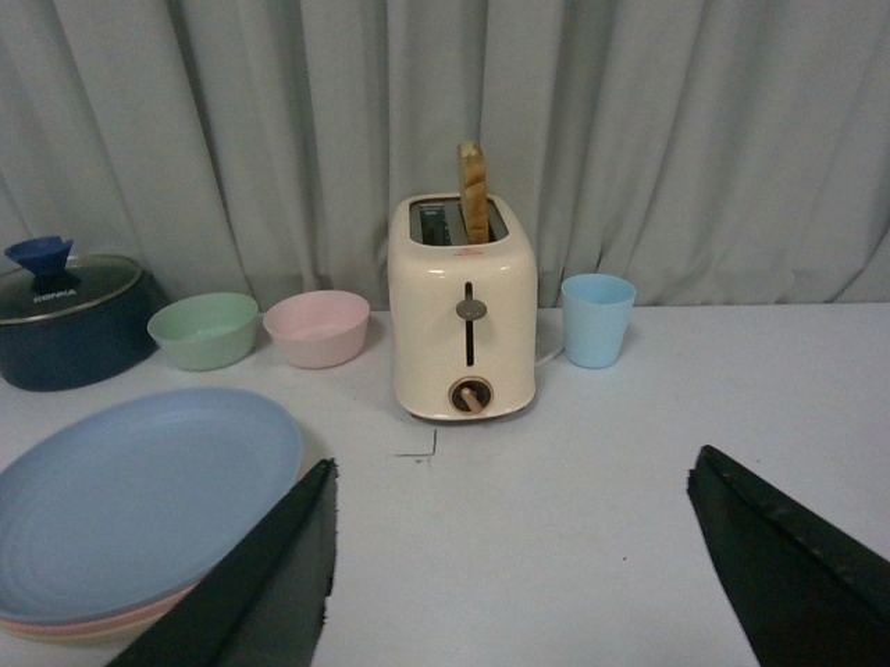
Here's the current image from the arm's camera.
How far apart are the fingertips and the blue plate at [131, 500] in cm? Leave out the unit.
43.8
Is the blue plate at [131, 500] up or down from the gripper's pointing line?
down
